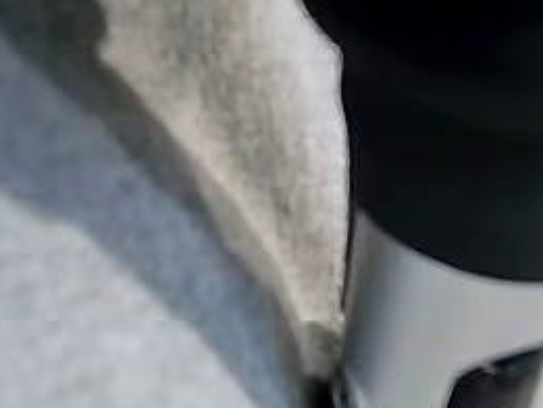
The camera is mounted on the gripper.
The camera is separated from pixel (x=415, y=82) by 7.2cm.
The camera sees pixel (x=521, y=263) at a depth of 8.3cm.
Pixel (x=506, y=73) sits 6.7cm from the camera.
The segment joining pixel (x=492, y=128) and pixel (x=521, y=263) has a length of 2.0cm.
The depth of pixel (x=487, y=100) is 6.9cm.
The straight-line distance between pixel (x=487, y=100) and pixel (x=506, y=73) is 0.3cm.
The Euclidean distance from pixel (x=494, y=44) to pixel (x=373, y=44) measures 1.2cm.
